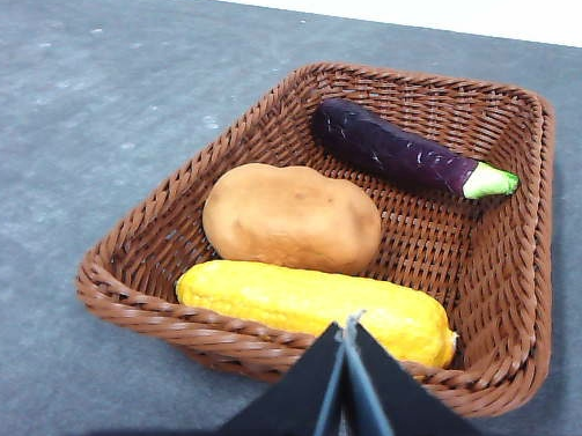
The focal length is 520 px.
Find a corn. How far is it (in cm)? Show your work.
Pixel: (314, 308)
Edges: (189, 269), (456, 336)
Apparent span = √((456 − 189)² + (336 − 269)²) = 275 px
True span ≈ 12.5 cm
Depth = focal length × true span / apparent span = 520 × 12.5 / 275 = 23.6 cm
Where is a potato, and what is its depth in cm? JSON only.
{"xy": [293, 218], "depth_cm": 24.5}
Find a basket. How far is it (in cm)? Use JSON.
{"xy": [513, 248], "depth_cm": 24.9}
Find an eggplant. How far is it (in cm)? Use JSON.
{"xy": [406, 149], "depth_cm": 33.5}
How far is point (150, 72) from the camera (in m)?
0.54
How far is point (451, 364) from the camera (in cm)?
23.8
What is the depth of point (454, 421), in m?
0.08
